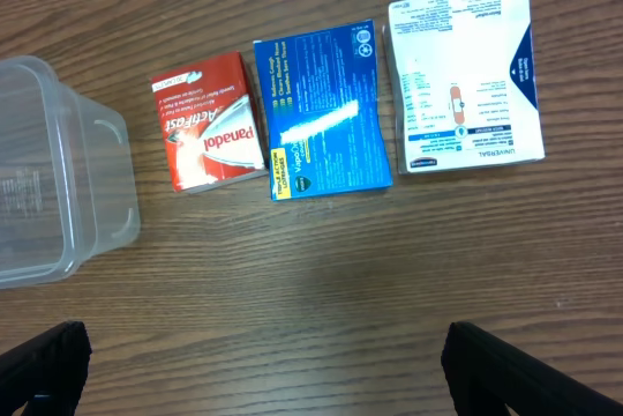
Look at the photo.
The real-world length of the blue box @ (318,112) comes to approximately 111 millimetres.
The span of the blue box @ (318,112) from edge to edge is 75 millimetres.
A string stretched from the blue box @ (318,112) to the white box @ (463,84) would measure 89 millimetres.
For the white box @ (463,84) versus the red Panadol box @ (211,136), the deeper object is the red Panadol box.
